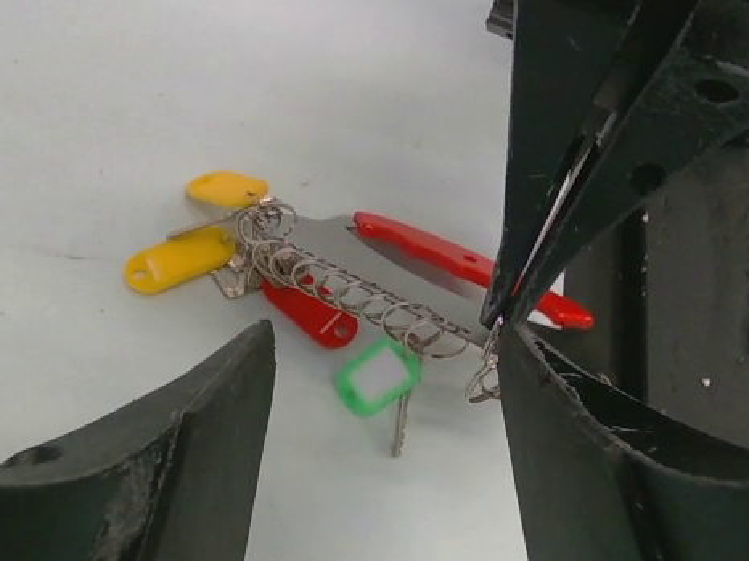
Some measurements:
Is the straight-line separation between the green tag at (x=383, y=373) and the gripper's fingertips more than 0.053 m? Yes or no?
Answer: yes
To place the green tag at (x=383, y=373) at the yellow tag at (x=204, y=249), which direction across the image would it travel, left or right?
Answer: left
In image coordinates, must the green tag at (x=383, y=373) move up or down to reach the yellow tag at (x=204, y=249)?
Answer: up
